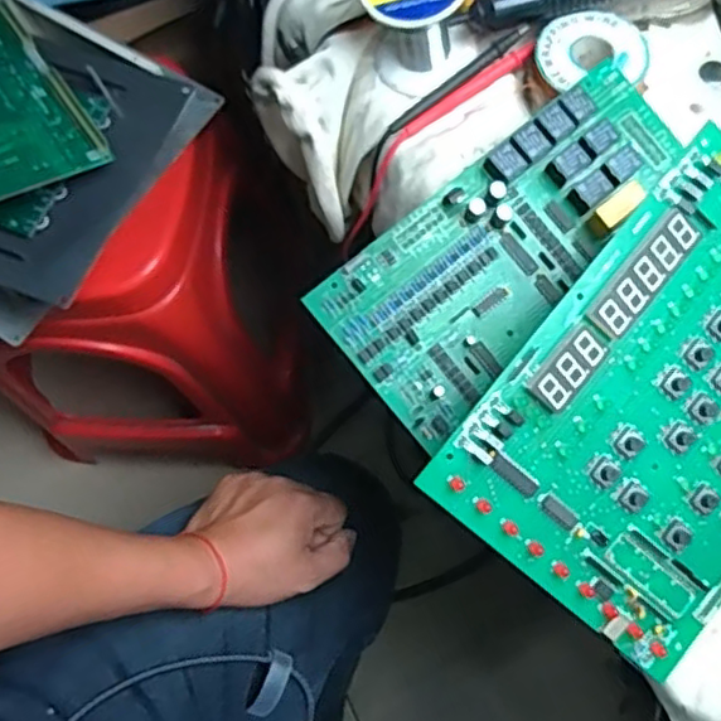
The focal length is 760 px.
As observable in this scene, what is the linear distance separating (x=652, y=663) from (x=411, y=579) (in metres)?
0.69

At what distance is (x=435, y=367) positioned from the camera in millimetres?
417

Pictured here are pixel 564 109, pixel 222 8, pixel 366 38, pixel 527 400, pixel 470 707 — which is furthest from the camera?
pixel 470 707

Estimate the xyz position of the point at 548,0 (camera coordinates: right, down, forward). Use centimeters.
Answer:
(11.6, -21.9, 46.2)

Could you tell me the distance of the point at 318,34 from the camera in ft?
1.78

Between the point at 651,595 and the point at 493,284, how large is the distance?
182mm

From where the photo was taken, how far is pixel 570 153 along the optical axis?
41.5cm

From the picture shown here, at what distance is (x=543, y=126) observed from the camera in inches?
16.35

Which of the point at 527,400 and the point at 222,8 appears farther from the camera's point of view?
the point at 222,8

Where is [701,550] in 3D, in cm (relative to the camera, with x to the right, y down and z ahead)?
(16.5, 9.2, 35.4)

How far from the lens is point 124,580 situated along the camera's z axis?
45.1 centimetres

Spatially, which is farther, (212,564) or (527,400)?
(212,564)

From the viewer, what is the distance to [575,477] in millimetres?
347

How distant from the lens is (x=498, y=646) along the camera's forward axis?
3.169 ft

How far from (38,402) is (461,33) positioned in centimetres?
71.2

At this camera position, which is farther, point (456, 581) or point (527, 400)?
point (456, 581)

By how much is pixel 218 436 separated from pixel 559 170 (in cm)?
67.6

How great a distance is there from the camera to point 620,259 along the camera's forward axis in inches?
13.48

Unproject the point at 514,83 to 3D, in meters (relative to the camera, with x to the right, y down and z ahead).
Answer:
(0.100, -0.176, 0.485)

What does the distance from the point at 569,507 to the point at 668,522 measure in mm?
50

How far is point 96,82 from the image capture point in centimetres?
68.5

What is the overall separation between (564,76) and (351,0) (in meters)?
0.16

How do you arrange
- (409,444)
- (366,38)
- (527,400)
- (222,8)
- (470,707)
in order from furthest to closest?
1. (409,444)
2. (470,707)
3. (222,8)
4. (366,38)
5. (527,400)
